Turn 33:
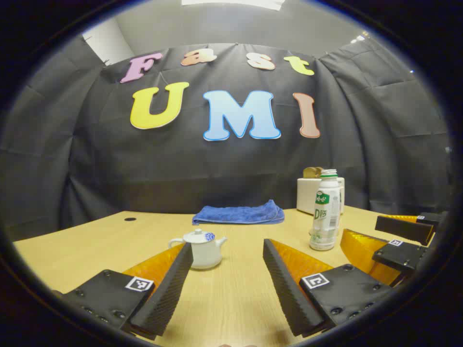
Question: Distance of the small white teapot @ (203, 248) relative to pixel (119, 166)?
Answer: 698 mm

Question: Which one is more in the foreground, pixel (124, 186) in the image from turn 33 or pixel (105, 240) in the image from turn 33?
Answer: pixel (105, 240) in the image from turn 33

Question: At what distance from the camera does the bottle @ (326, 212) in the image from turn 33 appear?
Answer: 283 mm

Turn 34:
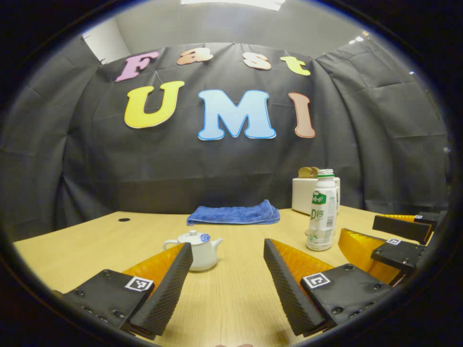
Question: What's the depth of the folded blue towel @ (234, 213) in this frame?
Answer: 592 mm

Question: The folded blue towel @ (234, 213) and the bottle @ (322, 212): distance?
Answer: 369 mm

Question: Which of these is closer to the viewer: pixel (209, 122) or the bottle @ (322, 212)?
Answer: the bottle @ (322, 212)

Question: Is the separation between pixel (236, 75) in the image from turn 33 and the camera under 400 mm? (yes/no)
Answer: no

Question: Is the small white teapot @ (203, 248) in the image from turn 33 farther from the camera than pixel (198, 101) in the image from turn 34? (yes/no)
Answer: no

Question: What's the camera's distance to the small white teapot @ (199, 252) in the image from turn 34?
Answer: 240 mm

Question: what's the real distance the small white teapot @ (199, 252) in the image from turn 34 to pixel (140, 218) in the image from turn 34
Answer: 503 mm

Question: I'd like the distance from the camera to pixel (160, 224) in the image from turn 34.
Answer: 527 mm

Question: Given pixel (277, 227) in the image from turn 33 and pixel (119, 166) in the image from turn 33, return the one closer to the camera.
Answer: pixel (277, 227) in the image from turn 33

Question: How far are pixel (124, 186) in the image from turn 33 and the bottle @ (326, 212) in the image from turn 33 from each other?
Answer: 853 mm

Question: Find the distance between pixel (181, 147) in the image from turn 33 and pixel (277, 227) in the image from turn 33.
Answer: 565 mm

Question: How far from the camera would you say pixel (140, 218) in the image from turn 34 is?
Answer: 588 mm

